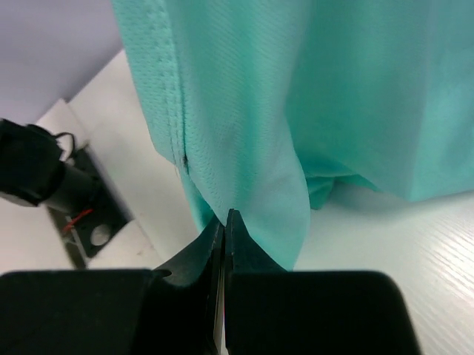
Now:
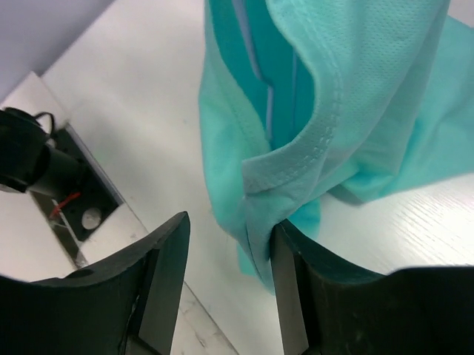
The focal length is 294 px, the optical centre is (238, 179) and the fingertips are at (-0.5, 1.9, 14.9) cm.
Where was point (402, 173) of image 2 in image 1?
[420, 182]
